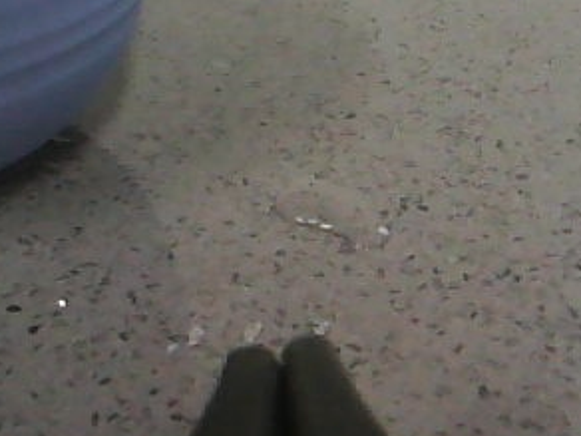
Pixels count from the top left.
Prompt: Which one is closer up, point (209, 34) or point (44, 138)?
Response: Point (44, 138).

Prompt: Point (106, 263) is how far from the camera? (in m)
Response: 0.223 meters.

Prompt: I'd like the distance from the camera to point (339, 291). (in m)
Response: 0.216 meters.

